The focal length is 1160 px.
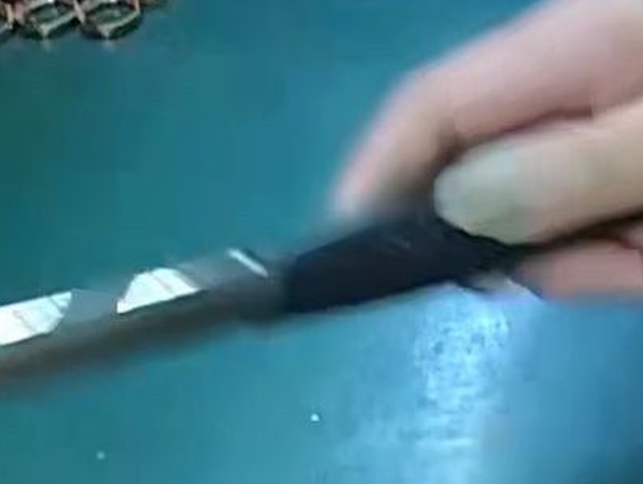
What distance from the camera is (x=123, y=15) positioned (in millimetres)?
493

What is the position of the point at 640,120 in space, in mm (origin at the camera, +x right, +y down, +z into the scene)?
(67, -25, 239)

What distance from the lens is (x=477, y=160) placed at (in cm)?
24.0

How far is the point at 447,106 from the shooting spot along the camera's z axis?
0.244 m

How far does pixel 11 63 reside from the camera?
490 millimetres

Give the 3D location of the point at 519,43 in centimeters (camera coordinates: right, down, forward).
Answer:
(4.2, -4.2, 23.9)

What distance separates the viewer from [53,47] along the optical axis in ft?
1.612

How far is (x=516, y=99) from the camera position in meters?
0.244

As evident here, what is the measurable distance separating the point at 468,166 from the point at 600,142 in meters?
0.029

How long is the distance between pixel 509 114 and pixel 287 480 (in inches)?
5.78

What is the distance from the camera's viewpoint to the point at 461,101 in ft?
0.798

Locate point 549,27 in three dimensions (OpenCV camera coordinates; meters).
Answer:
(0.048, -0.045, 0.238)

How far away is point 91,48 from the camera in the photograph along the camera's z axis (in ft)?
1.601

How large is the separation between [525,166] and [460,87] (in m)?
0.022

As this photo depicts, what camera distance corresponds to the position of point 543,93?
24.4cm
